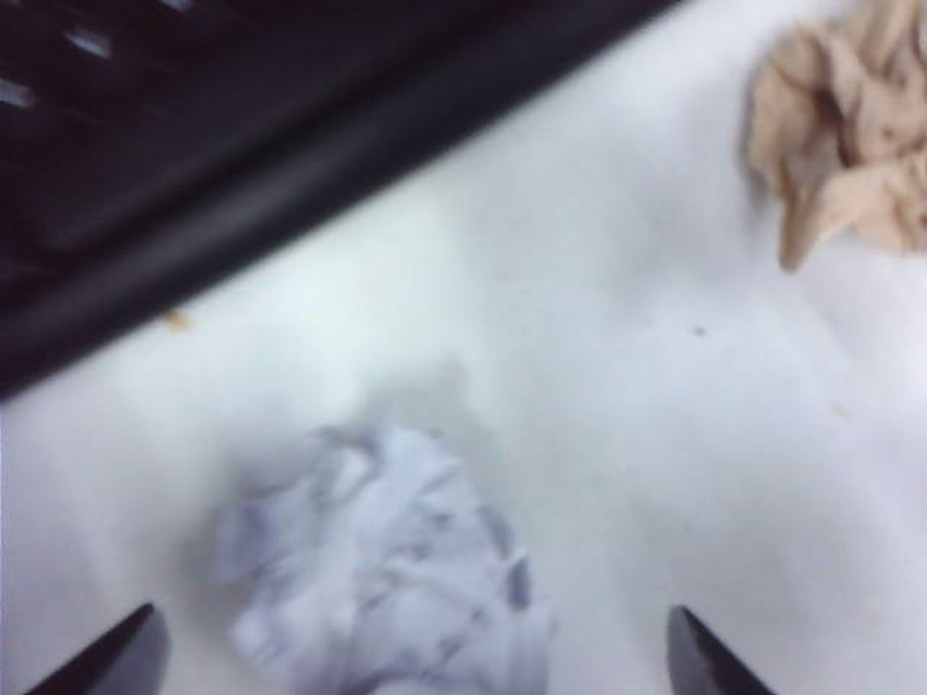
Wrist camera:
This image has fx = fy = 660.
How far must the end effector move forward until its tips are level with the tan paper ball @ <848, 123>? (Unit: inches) 2.6
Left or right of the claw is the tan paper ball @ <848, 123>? right
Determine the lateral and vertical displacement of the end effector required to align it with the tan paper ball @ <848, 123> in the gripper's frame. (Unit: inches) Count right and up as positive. (3.1, 2.2)
